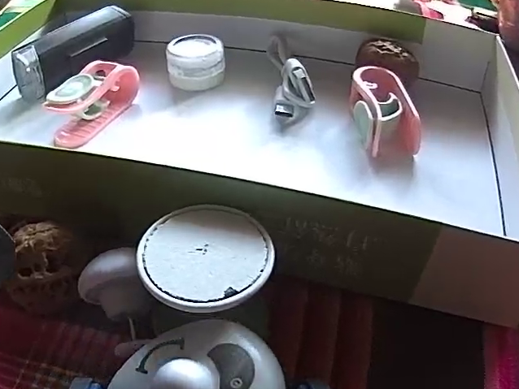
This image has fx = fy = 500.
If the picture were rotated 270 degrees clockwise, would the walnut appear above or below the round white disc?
Below.
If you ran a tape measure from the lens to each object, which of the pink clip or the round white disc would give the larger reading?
The pink clip.
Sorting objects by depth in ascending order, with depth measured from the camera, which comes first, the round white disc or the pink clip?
The round white disc.
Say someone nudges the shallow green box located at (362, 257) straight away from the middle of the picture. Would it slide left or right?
Right.
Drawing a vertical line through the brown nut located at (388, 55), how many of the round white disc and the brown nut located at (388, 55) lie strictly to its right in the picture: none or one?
None.
